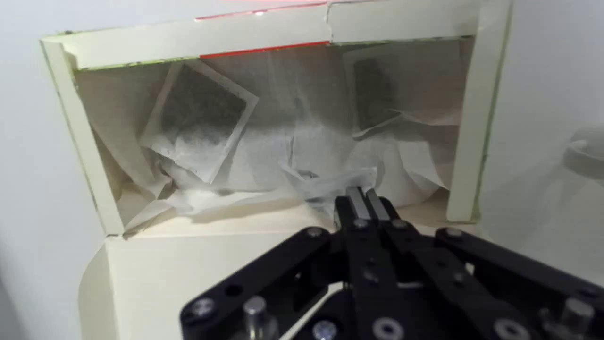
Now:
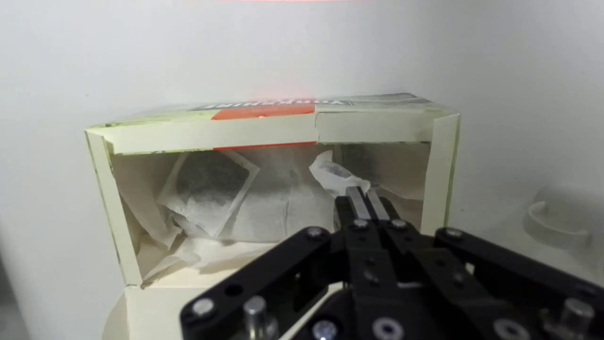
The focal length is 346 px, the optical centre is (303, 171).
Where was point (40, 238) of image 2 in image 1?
[16, 200]
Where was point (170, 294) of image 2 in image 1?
[158, 246]
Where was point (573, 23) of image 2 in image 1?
out of view
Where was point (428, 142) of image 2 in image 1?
[471, 37]
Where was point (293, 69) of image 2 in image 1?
out of view
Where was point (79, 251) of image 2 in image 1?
[60, 214]
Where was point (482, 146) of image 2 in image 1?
[513, 77]
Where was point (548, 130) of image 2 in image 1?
[591, 54]
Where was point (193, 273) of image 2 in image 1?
[184, 223]
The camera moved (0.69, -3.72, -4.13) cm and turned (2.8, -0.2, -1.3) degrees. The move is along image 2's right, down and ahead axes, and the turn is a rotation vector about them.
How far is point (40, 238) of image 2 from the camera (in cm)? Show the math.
In image 1: (16, 200)
Lens distortion: small
Without the rotation = (16, 200) rotated by (-2.8, 0.2, 1.3) degrees = (16, 210)
Parallax in y = 210 − 238 = -28 px
Pixels from centre = 210 − 171 = 39 px
Depth = (focal length × move down − pixels from centre × move ahead) ÷ parallax = (346 × (-3.72) − 39 × (-4.13)) ÷ (-28) = (-1287.12 − (-161.07)) ÷ (-28) = -1126.05 ÷ (-28) = 40.2 cm
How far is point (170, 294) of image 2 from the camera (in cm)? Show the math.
In image 1: (158, 246)
Lens distortion: small
Without the rotation = (158, 246) rotated by (-2.8, 0.2, 1.3) degrees = (156, 260)
Parallax in y = 260 − 294 = -34 px
Pixels from centre = 260 − 171 = 89 px
Depth = (focal length × move down − pixels from centre × move ahead) ÷ parallax = (346 × (-3.72) − 89 × (-4.13)) ÷ (-34) = (-1287.12 − (-367.57)) ÷ (-34) = -919.55 ÷ (-34) = 27.0 cm
